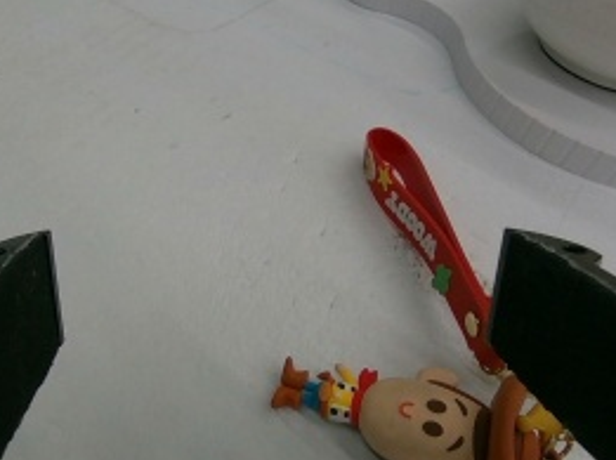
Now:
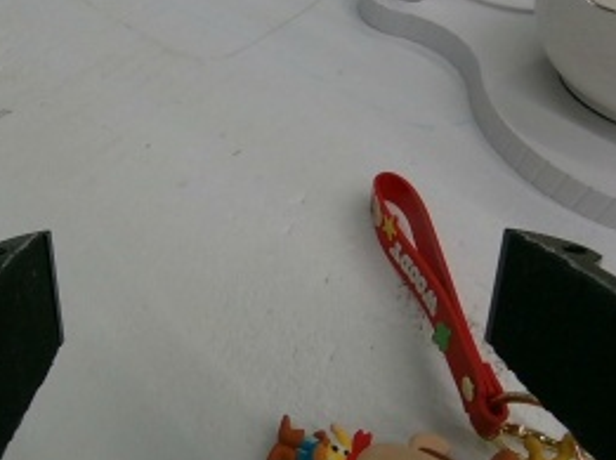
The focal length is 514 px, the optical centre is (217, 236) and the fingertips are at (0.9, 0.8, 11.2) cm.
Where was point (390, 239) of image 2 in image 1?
[386, 190]
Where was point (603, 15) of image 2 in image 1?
out of view
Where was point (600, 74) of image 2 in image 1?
[584, 34]
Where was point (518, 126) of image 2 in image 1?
[504, 88]
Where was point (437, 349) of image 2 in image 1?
[436, 294]
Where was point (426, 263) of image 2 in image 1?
[423, 208]
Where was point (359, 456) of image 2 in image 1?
[366, 392]
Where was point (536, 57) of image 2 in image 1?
[518, 30]
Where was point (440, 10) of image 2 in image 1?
out of view
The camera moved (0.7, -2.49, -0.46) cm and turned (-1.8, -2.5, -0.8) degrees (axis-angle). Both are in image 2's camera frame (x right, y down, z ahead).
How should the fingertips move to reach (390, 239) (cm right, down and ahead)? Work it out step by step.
Match in image 1: (386, 190)
Lens distortion: small
Corrected for the turn = (386, 190) rotated by (1.8, 2.5, 0.8) degrees = (413, 175)
Shift in y = 175 - 239 = -64 px
Pixels from centre = 175 - 236 = -61 px
Depth = (focal length * move down - pixels from centre * move ahead) / shift = (514 * (-2.49) - (-61) * (-0.46)) / (-64) = (-1279.86 - 28.06) / (-64) = -1307.92 / (-64) = 20.4 cm
Right of the camera = (x - centre x) * depth / focal length = (390 - 217) * 20.4 / 514 = 6.9 cm
Down from the camera = (y - centre y) * depth / focal length = (239 - 236) * 20.4 / 514 = 0.1 cm
Offset = (right, down, depth) - fingertips = (6.9, 0.1, 20.4) - (0.9, 0.8, 11.2) = (6.0, -0.7, 9.2) cm
If I closed now, would that point be between the fingertips? no
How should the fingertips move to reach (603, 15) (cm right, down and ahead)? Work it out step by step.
Match in image 1: out of view, so can't triangulate
Estimated depth ≈ 20.4 cm
Right of the camera ≈ 15.5 cm
Down from the camera ≈ -8.9 cm
Offset = (right, down, depth) - fingertips = (15.5, -8.9, 20.4) - (0.9, 0.8, 11.2) = (14.6, -9.7, 9.2) cm
If I closed now, would that point be between the fingertips? no
